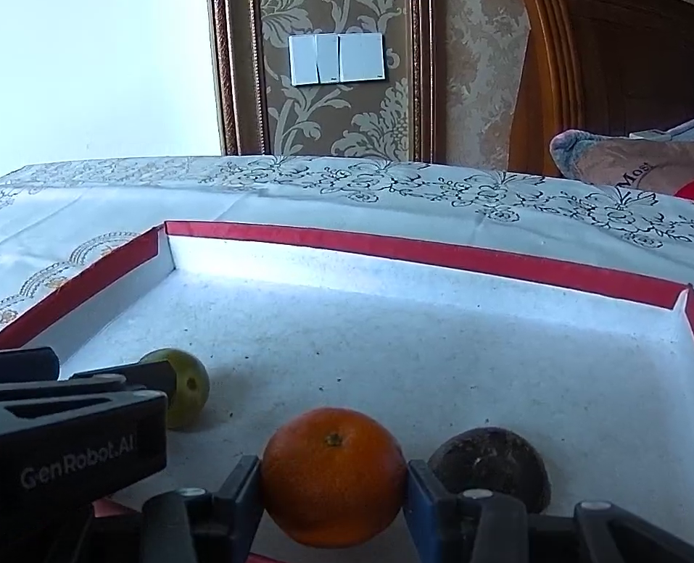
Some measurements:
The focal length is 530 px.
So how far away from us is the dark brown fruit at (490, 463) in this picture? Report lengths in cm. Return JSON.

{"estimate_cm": 15.8}

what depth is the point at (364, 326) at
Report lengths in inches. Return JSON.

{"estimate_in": 10.9}

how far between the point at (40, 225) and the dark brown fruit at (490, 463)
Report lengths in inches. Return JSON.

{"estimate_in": 18.5}

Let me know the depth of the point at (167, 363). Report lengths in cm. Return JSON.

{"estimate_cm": 19.3}

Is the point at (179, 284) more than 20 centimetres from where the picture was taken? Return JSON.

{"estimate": true}

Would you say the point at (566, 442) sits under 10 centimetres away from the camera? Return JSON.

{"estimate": false}

